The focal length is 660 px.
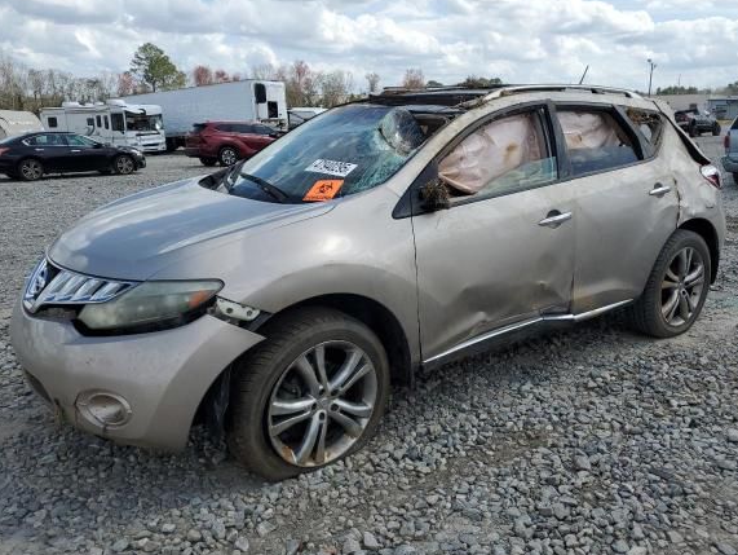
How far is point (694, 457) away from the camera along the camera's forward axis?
9.91 ft

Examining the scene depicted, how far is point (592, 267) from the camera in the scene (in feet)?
12.2

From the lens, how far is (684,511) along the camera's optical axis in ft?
8.63

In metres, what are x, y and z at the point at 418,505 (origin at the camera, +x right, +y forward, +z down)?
(0.20, 2.73, 0.94)

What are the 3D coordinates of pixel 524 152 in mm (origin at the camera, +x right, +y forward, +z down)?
(843, 3568, -681)

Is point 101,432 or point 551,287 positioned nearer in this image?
point 101,432

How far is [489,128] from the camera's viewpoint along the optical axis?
3.44 metres

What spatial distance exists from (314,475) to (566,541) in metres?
1.09

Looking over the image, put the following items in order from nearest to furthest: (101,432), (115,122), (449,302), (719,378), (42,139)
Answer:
(101,432)
(449,302)
(719,378)
(42,139)
(115,122)

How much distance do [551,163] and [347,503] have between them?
6.93 feet

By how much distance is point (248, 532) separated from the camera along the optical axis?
2.59 metres

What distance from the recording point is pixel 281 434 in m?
2.88

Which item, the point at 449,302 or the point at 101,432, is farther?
the point at 449,302

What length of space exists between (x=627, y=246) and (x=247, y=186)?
88.1 inches

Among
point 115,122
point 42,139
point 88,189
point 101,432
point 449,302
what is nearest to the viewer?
point 101,432

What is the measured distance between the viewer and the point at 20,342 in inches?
111

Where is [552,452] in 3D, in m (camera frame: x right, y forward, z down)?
(0.87, 3.10, 0.83)

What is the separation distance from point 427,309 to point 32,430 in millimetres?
2081

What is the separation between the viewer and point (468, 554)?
7.95 feet

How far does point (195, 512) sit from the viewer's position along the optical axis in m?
2.70

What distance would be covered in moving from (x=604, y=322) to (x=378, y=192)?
8.27ft

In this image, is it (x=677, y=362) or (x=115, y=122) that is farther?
(x=115, y=122)

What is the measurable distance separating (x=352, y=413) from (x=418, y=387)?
889 millimetres
